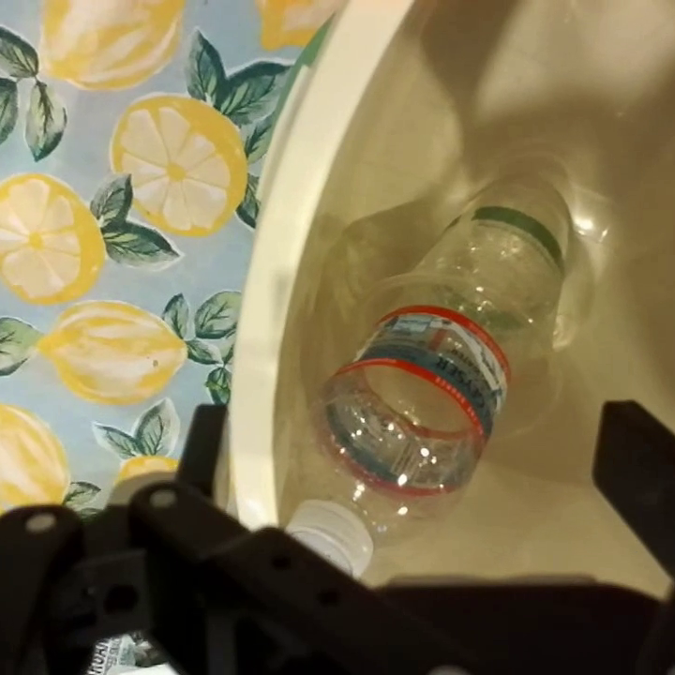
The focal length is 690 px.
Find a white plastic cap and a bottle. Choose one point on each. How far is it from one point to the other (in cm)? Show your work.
White plastic cap: at (326, 528), depth: about 22.0 cm
Bottle: at (406, 409), depth: about 25.4 cm
Gap across the image: about 4.7 cm
Depth gap = 25.4 - 22.0 = 3.4 cm
Distance = sqrt(gap across the image^2 + depth gap^2) = sqrt(4.7^2 + 3.4^2) = 5.8 cm
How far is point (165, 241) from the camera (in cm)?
41.9
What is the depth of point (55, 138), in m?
0.400
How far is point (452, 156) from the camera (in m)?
0.378
